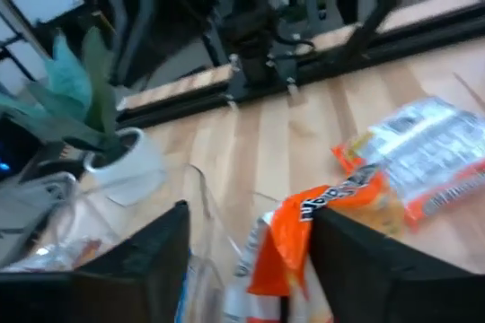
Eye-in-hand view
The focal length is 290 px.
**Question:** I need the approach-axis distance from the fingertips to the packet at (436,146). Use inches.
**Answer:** 6.4 inches.

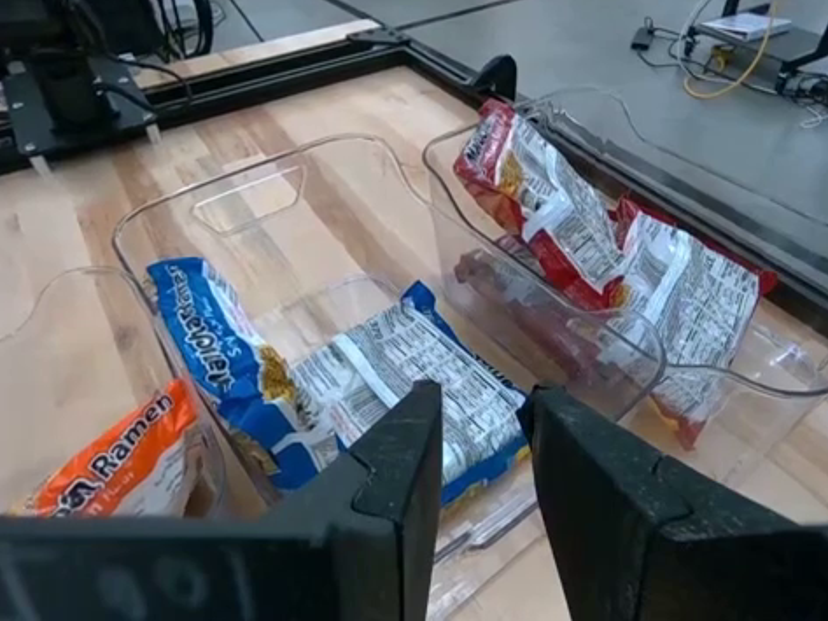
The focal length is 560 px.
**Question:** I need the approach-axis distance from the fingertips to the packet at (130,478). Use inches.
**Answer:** 4.0 inches.

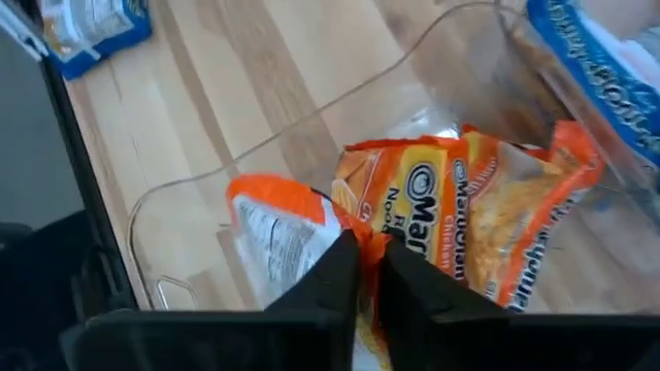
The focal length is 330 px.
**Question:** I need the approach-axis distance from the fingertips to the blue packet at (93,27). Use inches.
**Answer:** 10.6 inches.

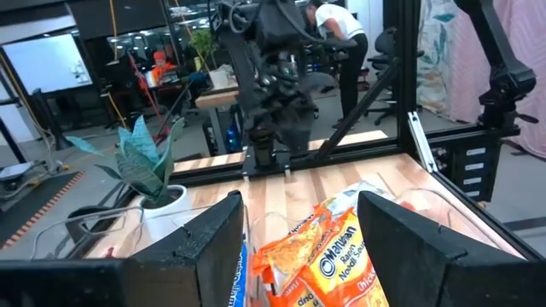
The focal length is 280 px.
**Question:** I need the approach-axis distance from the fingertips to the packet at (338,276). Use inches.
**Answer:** 6.1 inches.

